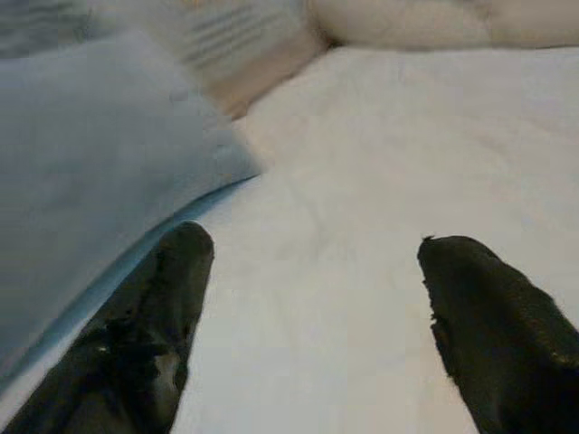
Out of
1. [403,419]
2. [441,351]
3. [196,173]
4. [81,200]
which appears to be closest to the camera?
[441,351]

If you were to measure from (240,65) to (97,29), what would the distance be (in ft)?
1.095

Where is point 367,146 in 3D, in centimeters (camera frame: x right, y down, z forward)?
(12.9, -11.1, 59.9)

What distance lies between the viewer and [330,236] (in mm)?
433

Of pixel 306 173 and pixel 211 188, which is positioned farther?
pixel 306 173

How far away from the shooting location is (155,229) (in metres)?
0.394

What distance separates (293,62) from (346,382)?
81.4cm

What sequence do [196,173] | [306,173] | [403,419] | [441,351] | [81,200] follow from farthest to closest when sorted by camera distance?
[306,173] → [196,173] → [81,200] → [403,419] → [441,351]

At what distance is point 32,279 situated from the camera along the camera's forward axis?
0.311m

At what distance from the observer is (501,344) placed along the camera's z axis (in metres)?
0.067

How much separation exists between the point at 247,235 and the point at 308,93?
0.482 meters

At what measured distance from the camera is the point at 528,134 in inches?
23.08

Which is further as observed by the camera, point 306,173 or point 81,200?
point 306,173

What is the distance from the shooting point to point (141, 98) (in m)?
0.404

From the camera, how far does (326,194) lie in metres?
0.500

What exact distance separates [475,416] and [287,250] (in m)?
0.347

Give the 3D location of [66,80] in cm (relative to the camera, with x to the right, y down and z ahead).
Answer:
(-22.5, -13.6, 37.2)

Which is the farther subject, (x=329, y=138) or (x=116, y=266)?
(x=329, y=138)

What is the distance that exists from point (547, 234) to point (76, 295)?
491mm

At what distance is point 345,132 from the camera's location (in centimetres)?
64.4

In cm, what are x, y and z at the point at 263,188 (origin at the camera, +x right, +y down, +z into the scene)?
(-3.5, -3.6, 52.3)

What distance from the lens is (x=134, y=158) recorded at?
373 millimetres

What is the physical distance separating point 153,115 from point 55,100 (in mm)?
90
